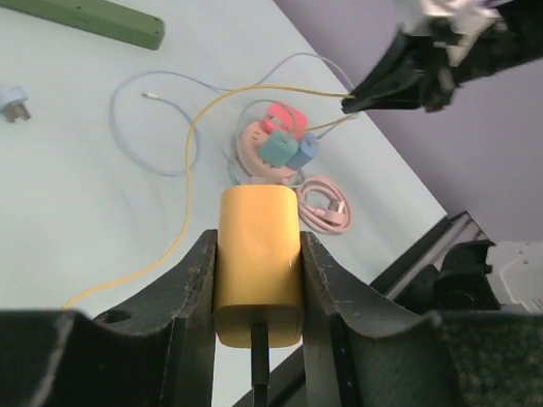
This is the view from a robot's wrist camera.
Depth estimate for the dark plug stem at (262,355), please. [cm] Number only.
11.7
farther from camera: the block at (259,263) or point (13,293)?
point (13,293)
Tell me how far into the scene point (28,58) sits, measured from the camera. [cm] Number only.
50.5
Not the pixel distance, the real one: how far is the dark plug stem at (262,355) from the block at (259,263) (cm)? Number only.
2.6
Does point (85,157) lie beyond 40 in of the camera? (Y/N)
N
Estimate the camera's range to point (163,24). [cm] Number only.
61.6
